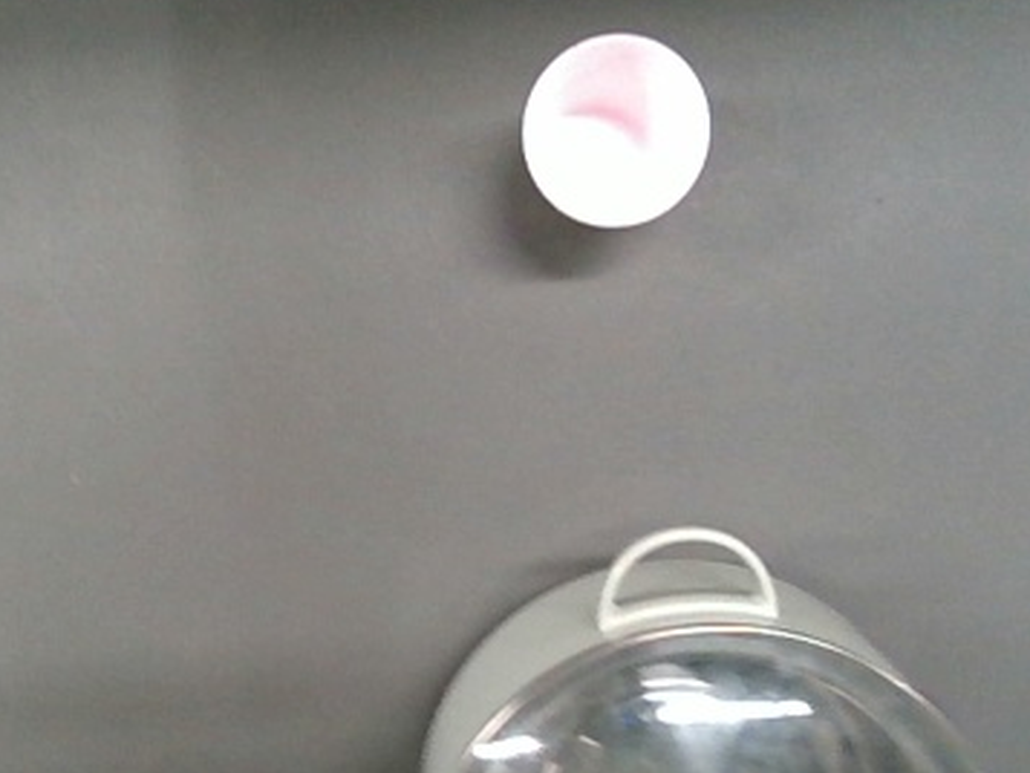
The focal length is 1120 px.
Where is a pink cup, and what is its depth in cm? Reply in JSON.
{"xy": [615, 131], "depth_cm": 53.2}
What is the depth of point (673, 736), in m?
0.557
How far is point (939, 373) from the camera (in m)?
0.548
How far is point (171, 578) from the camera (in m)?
0.583
